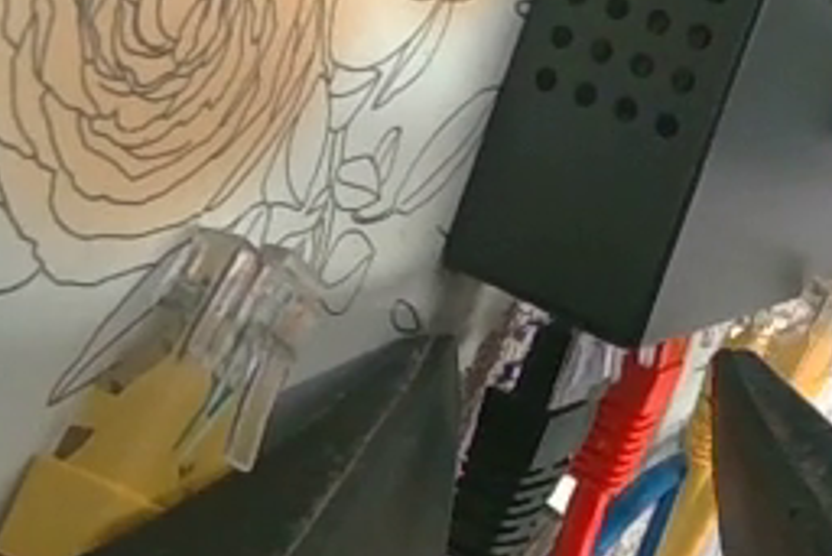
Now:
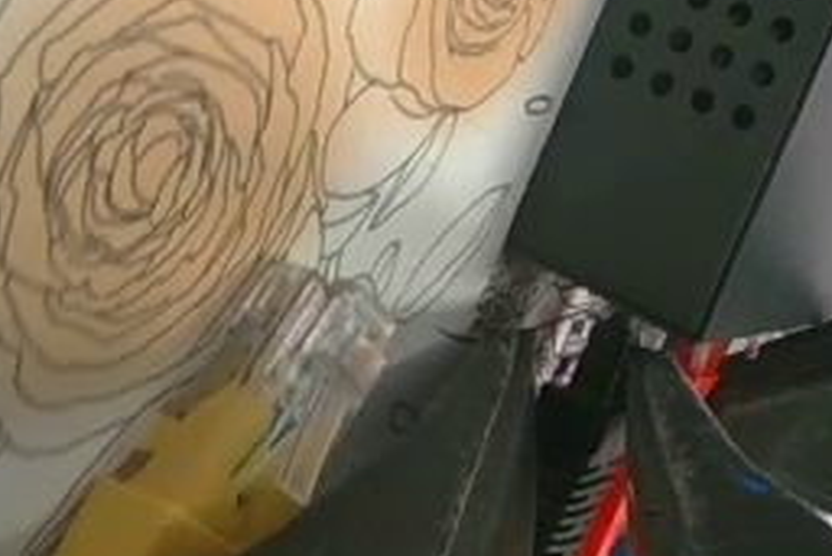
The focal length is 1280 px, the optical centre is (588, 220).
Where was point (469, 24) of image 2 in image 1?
out of view
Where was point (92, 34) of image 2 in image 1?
out of view
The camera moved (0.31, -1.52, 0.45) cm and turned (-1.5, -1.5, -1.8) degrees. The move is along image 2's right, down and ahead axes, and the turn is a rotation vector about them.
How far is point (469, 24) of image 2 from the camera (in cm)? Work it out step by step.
Same point in image 1: out of view, so can't triangulate
Depth: about 11.6 cm
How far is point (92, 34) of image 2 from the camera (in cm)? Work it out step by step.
Same point in image 1: out of view, so can't triangulate
Depth: about 7.6 cm
